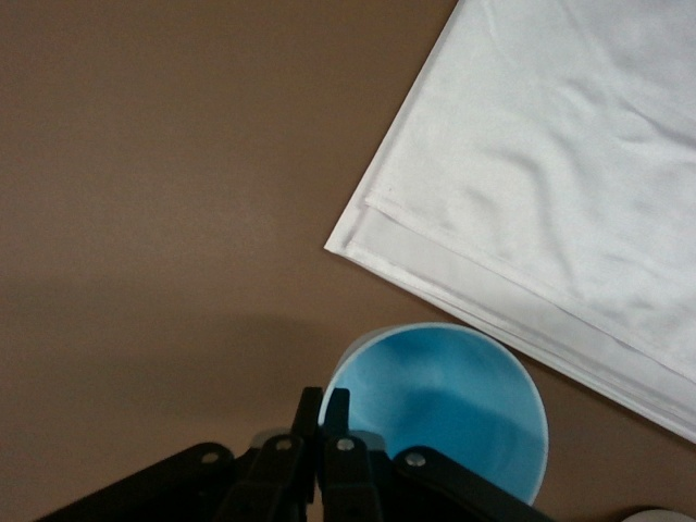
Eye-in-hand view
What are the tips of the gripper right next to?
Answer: They are at the rim of the container with the blue interior.
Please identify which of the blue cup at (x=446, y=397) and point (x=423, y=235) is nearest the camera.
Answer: The blue cup at (x=446, y=397).
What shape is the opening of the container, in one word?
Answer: Round
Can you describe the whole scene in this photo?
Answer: A black gripper reaches in from the bottom edge over a plain brown surface, with its tips at the rim of a round container that is blue inside. A folded white cloth lies at the upper right. Part of a pale object also shows at the bottom right corner.
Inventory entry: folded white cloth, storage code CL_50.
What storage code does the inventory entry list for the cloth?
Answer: The storage code listed is CL_50.
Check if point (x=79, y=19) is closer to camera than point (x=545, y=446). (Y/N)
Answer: N.
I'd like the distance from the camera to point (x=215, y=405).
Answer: 0.305 m.
